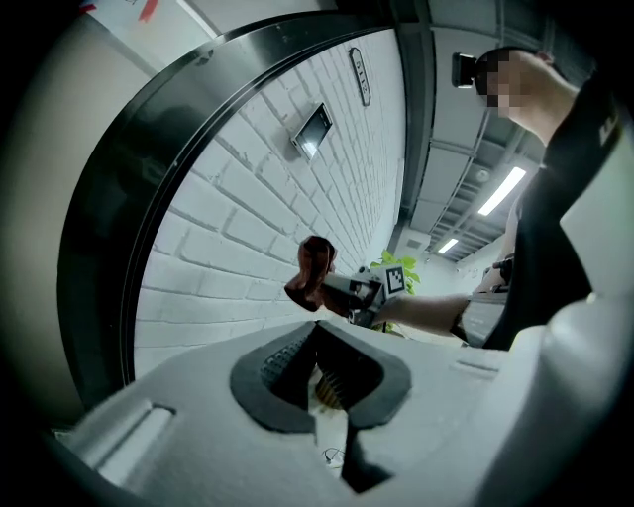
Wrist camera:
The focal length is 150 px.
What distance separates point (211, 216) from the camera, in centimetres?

21.9 centimetres

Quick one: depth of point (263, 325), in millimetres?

435 millimetres

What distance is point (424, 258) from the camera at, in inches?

197.4 inches

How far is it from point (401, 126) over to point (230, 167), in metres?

2.066 metres

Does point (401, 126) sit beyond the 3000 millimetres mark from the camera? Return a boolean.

False

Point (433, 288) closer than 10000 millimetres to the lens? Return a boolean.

True

